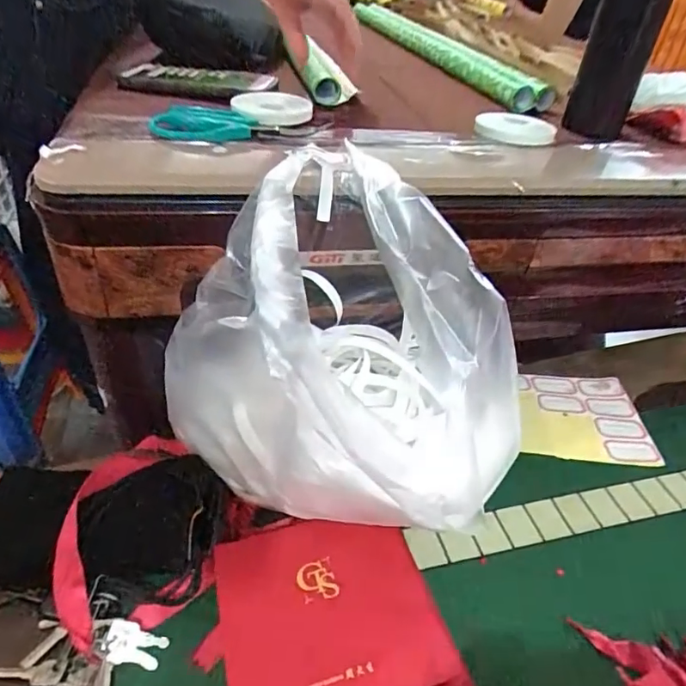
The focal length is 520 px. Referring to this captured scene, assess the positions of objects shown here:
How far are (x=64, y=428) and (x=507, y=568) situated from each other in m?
1.07

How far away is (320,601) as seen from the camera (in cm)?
36.6

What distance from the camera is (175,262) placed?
41.1 centimetres

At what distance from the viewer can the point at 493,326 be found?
0.28m

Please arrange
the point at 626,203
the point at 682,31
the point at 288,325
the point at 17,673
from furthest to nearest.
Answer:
the point at 682,31 > the point at 626,203 > the point at 17,673 > the point at 288,325

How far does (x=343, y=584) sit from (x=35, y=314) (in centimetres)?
95.7

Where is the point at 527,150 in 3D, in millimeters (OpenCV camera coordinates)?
(183, -190, 512)

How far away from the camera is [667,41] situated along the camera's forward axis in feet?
5.66

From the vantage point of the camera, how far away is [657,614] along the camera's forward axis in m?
0.42

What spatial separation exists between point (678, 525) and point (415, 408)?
295 millimetres

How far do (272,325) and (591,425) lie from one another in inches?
18.25

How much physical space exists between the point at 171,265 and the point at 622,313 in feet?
1.52

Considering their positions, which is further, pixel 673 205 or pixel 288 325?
pixel 673 205

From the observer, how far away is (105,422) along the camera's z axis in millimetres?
1184

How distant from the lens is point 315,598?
367 mm

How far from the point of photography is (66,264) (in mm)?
412

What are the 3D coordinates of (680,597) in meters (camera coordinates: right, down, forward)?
(0.277, 0.209, 0.425)

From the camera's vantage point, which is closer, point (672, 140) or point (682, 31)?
point (672, 140)

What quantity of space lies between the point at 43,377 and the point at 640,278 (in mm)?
1141

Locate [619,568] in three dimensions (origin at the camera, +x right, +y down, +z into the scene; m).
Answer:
(0.238, 0.194, 0.446)

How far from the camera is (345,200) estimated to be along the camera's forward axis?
408 mm

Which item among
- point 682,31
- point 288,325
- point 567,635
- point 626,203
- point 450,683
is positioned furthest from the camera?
point 682,31

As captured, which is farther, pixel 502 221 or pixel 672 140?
pixel 672 140
